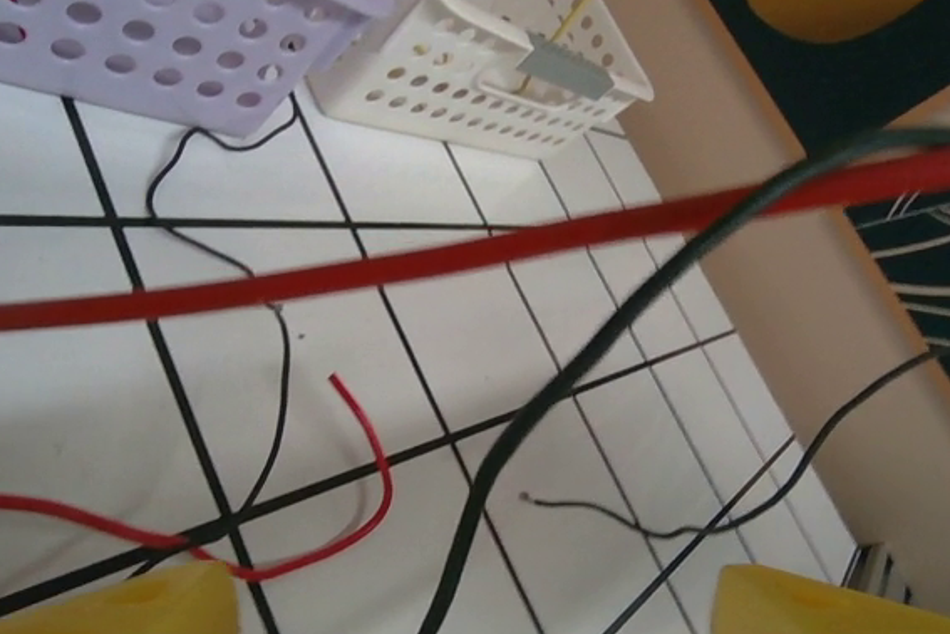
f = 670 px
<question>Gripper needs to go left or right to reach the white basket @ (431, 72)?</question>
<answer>left</answer>
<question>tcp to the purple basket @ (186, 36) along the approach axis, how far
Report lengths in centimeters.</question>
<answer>roughly 15.4 centimeters</answer>
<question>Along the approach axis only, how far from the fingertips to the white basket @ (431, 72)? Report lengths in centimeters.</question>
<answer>roughly 25.2 centimeters</answer>
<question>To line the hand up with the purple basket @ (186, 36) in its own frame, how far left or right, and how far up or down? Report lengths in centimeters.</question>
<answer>8.7 centimeters left and 7.0 centimeters up</answer>
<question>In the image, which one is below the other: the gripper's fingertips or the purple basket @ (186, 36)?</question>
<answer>the gripper's fingertips</answer>
